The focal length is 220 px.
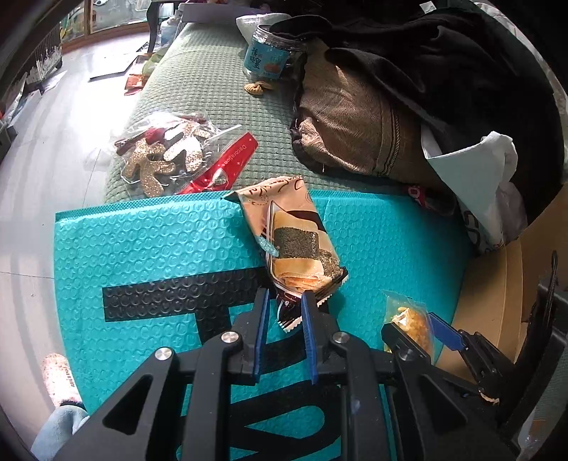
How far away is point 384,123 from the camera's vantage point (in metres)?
0.20

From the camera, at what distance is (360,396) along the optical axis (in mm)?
48

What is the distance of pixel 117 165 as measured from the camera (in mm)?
145

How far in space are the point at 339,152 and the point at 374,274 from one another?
0.451 ft

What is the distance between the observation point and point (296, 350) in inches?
5.89

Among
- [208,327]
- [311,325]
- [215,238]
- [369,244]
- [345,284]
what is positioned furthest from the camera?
[369,244]

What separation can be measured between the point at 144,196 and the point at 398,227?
0.850 ft

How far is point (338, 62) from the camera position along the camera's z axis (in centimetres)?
19.4

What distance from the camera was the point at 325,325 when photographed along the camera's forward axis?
9.0 centimetres

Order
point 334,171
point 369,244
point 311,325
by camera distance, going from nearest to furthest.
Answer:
point 311,325 < point 369,244 < point 334,171

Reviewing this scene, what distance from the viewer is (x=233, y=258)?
151 millimetres

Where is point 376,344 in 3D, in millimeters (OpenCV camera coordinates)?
(88, 98, 175)

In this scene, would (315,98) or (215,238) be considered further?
(315,98)

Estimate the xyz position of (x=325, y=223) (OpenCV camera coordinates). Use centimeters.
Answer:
(3.6, -1.4, 19.0)

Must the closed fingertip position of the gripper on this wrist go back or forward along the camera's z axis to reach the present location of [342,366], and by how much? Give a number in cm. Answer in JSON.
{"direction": "back", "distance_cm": 6.4}

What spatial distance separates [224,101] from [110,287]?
0.23 metres

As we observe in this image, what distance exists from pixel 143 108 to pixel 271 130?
0.16 m

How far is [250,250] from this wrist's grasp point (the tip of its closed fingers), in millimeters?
45

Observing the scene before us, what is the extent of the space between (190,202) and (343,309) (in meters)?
0.15

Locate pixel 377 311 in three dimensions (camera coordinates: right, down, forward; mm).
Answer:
(89, 68, 186)

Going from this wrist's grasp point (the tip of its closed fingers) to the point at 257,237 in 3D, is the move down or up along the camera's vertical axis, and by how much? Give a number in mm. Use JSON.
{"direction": "up", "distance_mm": 37}

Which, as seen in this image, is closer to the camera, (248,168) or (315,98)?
(248,168)

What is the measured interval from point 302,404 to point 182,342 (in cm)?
10.4

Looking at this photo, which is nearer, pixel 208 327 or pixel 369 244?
pixel 208 327

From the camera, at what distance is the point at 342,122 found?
0.690 ft

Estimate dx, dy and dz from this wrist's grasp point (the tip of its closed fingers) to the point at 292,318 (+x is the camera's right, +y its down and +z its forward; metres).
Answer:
(0.006, 0.017, 0.007)

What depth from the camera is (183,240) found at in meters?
0.14
